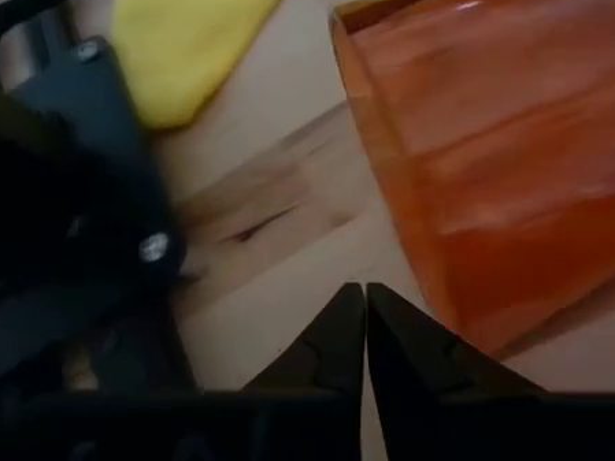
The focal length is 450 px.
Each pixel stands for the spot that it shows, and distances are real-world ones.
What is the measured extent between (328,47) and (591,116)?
10.6cm

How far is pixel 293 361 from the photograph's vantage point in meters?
0.066

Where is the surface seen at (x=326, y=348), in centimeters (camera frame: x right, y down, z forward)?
(0.3, 1.9, 7.0)

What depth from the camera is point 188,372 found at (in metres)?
0.161

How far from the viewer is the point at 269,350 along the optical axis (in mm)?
158

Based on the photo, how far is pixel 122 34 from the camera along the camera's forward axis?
0.207 m

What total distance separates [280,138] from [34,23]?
0.145 meters

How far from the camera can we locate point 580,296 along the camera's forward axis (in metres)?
0.130

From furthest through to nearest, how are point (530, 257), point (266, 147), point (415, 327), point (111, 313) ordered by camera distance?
point (266, 147) → point (111, 313) → point (530, 257) → point (415, 327)

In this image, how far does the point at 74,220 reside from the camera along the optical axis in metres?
0.171

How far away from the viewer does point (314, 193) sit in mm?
171

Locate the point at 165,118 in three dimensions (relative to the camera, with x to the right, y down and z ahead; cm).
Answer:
(-6.3, -5.0, 20.0)

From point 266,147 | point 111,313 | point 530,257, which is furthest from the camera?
point 266,147

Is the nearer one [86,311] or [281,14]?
[86,311]

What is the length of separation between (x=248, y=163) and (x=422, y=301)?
9.0 cm

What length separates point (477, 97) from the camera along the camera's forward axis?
0.149 metres

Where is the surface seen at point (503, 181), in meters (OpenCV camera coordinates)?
(0.062, -0.016, 0.138)

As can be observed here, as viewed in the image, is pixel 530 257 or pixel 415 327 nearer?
pixel 415 327

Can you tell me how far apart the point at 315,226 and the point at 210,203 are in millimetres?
48

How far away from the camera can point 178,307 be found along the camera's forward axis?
0.574ft

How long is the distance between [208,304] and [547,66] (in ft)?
0.487

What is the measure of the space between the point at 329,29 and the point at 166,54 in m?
0.073

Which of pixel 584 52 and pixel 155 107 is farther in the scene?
pixel 155 107
